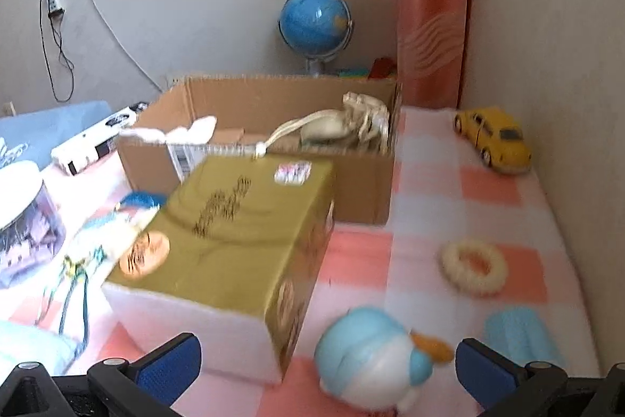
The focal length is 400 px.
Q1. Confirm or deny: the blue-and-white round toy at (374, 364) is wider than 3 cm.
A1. Yes.

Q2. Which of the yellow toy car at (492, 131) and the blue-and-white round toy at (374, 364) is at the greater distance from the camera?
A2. The yellow toy car.

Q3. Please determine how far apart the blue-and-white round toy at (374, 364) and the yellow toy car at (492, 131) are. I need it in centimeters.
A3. 28.2 cm.

